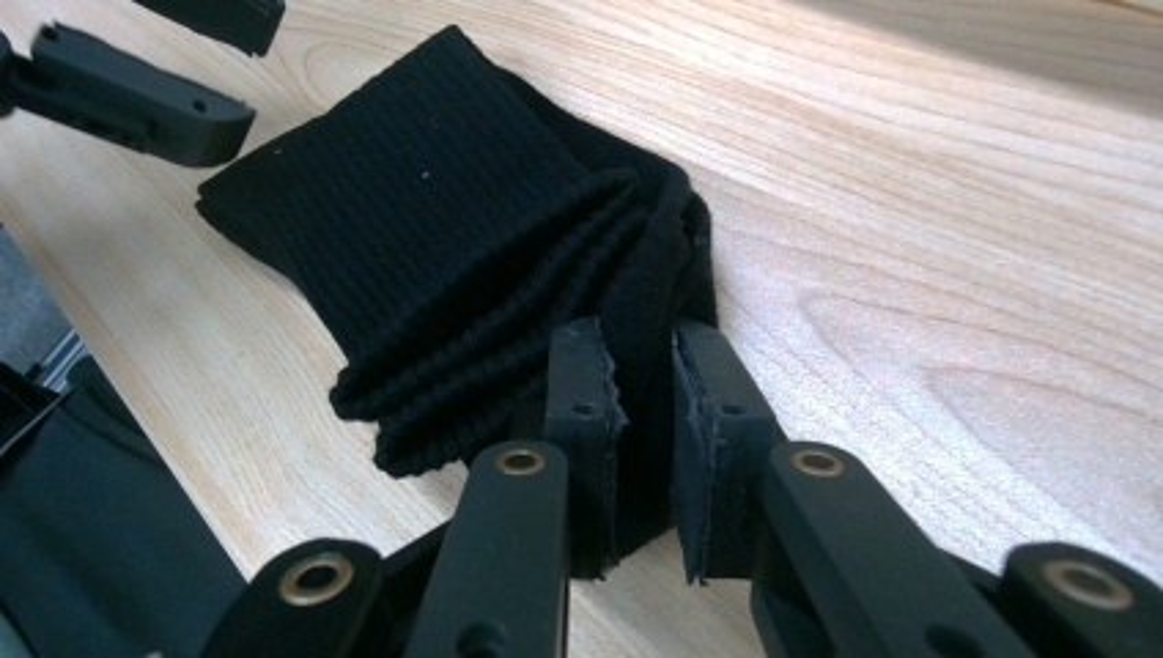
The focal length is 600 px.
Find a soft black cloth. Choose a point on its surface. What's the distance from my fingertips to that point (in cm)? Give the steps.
Where the fingertips would meet: at (627, 363), depth ≈ 11.2 cm
Soft black cloth: at (467, 223), depth ≈ 14.4 cm
Forward = object depth − fingertip depth = 14.4 − 11.2 = 3.2 cm
Right of the fingertips ≈ -3.6 cm
Down from the fingertips ≈ -3.2 cm
Straight-line distance = √(forward² + right² + down²) = √(3.2² + (-3.6)² + (-3.2)²) = 5.8 cm
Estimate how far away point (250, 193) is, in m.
0.170
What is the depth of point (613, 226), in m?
0.116
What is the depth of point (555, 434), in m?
0.074
